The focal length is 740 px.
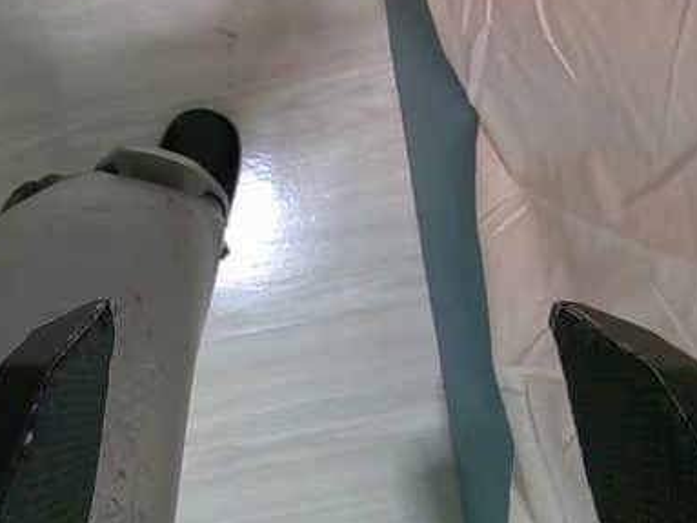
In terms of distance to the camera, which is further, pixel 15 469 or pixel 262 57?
pixel 262 57

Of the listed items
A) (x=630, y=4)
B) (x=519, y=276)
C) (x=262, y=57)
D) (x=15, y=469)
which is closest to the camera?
(x=15, y=469)

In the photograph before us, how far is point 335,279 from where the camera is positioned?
2.096ft

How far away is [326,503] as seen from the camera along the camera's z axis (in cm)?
71.2

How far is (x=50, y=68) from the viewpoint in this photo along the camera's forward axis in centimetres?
56.5

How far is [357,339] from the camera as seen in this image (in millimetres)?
667

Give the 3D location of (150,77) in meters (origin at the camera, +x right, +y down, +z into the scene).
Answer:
(-0.160, -0.149, 0.578)

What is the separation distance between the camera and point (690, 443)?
8.3 cm

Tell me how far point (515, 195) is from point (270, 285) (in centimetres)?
28.0

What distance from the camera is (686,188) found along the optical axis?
281 mm

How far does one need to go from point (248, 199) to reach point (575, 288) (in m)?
0.320

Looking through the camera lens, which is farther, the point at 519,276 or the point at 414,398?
the point at 414,398

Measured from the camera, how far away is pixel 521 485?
1.573ft

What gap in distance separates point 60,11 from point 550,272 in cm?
42.1

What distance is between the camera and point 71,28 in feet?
1.846

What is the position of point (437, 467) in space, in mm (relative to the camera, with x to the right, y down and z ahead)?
(80, 188, 702)

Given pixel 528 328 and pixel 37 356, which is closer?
pixel 37 356

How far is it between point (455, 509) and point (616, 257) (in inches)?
17.67

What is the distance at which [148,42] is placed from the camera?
1.881 ft

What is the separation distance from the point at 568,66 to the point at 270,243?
34.6 cm

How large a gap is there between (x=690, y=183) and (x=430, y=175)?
0.353 meters

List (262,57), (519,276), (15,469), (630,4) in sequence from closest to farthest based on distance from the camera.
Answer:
(15,469) < (630,4) < (519,276) < (262,57)

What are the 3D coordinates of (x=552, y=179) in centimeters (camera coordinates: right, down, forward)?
(9.9, -4.1, 37.5)
